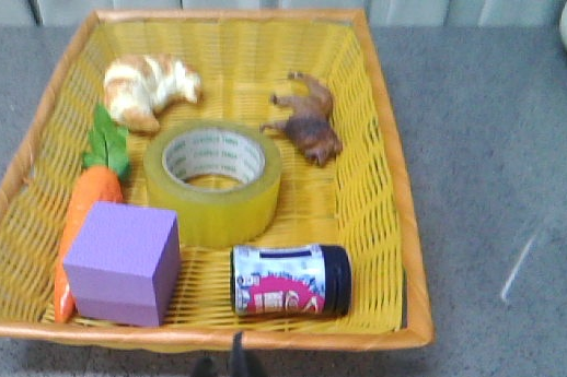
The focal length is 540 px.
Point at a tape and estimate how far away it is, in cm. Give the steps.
Position in the image: (215, 218)
Endpoints: (147, 184), (278, 184)
Apparent span = 278 - 147 = 131 px
Real span ≈ 10.0 cm
Distance from the camera = focal length · real span / apparent span = 540 · 10.0 / 131 = 41.2 cm
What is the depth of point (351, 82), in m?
0.510
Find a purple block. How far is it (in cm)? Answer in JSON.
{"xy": [123, 259], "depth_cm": 34.1}
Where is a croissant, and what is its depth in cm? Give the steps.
Position in the image: (141, 82)
Endpoints: (104, 93), (199, 93)
Apparent span = 199 - 104 = 95 px
Real span ≈ 9.3 cm
Distance from the camera = focal length · real span / apparent span = 540 · 9.3 / 95 = 52.9 cm
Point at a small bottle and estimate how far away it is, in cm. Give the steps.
Position in the image: (304, 279)
Endpoints: (231, 279), (351, 280)
Apparent span = √((351 - 231)² + (280 - 279)²) = 120 px
Real span ≈ 7.9 cm
Distance from the camera = focal length · real span / apparent span = 540 · 7.9 / 120 = 35.5 cm
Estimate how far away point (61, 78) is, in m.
0.494
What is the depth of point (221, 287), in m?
0.402
